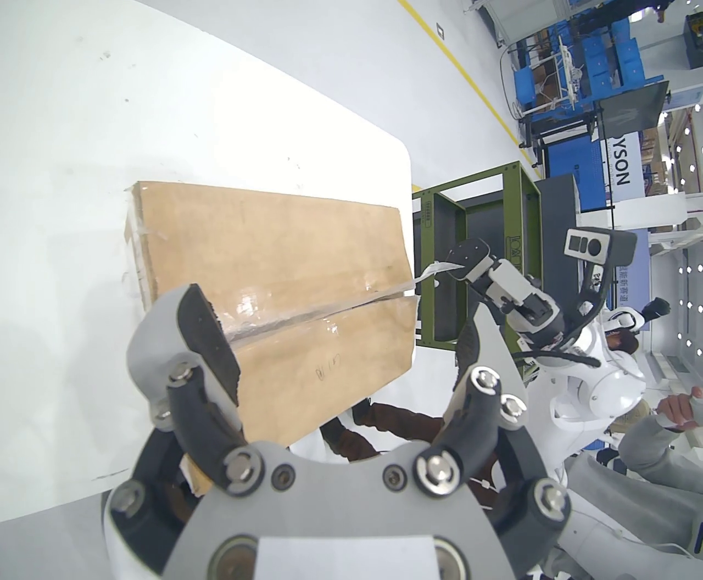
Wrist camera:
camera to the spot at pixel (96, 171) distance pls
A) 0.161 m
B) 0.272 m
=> B) 0.272 m
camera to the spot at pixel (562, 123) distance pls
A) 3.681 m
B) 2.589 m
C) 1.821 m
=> A) 3.681 m
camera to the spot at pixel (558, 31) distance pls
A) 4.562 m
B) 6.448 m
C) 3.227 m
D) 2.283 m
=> C) 3.227 m
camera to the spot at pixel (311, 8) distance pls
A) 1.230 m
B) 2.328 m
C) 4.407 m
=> A) 1.230 m
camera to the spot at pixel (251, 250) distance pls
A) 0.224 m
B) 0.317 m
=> A) 0.224 m
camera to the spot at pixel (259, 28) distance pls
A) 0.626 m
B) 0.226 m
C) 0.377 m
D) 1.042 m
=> D) 1.042 m
